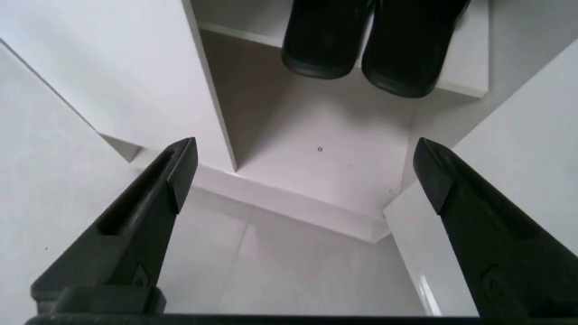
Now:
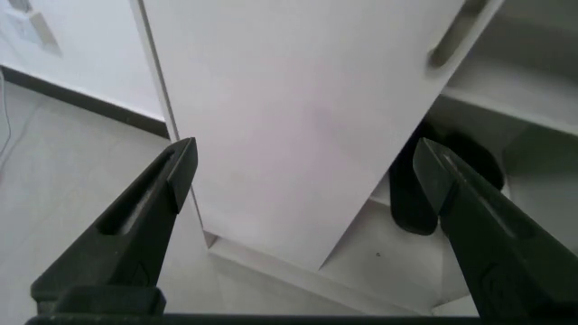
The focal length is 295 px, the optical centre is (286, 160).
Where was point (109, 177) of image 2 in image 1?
[25, 95]
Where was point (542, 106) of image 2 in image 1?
out of view
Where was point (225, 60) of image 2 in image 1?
out of view
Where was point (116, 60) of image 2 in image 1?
out of view
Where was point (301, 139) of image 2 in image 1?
out of view
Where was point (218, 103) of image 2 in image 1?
out of view
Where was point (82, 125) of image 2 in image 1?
out of view
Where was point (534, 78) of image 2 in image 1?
out of view
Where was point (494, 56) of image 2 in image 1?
out of view
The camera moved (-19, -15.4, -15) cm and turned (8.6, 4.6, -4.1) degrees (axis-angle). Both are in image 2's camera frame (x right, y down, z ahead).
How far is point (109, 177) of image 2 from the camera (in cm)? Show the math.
Same point in image 1: (25, 95)
Lens distortion: small
Without the rotation = (25, 95) rotated by (-8.6, -4.6, 4.1) degrees = (-8, 117)
Disparity in x = -8 − 109 = -117 px
Pixels from centre = -8 − 286 = -294 px
Depth = (focal length × move right − pixels from centre × move ahead) / disparity = (295 × (-19) − (-294) × (-15)) / (-117) = (-5605 − 4410) / (-117) = -10015 / (-117) = 85.6 cm
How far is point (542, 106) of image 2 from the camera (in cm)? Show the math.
Same point in image 1: out of view, so can't triangulate
Depth ≈ 30.1 cm
